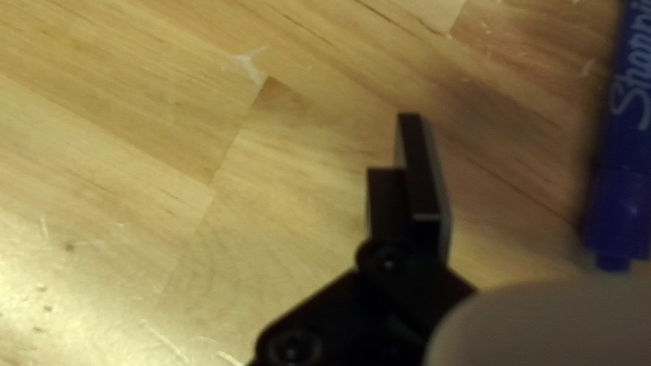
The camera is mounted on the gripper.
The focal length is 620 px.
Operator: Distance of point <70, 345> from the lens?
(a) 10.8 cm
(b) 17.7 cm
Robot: b
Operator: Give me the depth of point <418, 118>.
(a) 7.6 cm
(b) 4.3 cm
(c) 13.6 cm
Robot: c
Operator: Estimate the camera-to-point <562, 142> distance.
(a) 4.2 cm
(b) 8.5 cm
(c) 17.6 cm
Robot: c
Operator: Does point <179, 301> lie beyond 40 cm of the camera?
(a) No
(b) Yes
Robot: a
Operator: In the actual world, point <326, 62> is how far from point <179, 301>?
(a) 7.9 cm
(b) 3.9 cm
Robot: a
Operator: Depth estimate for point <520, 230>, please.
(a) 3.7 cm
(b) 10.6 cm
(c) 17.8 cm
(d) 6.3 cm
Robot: c
